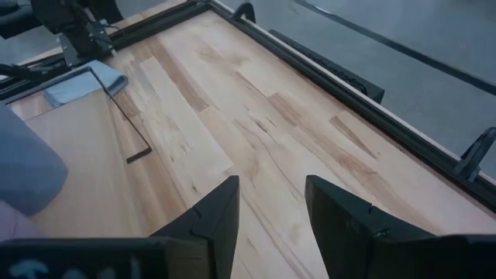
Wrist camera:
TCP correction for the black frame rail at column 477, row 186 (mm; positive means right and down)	[284, 112]
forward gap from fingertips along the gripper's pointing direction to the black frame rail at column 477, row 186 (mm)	184
